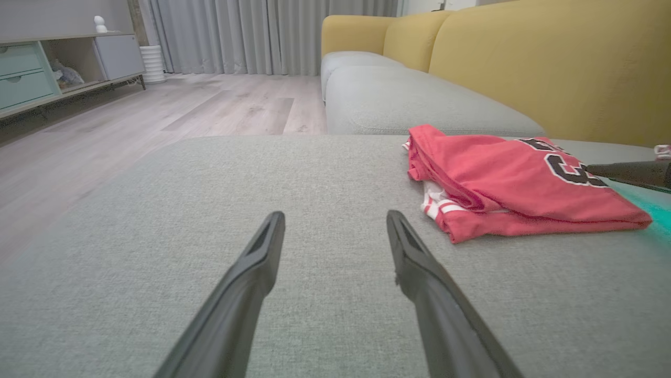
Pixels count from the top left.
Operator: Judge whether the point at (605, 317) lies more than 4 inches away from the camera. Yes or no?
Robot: yes
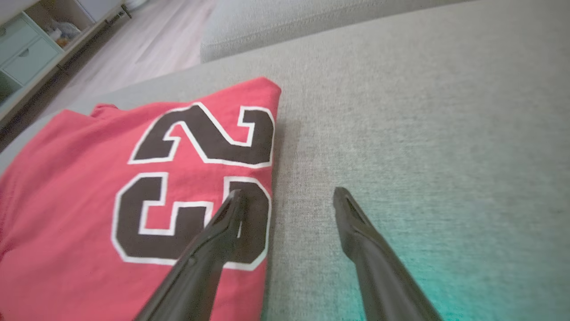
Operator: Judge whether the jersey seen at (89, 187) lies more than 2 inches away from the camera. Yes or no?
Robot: yes
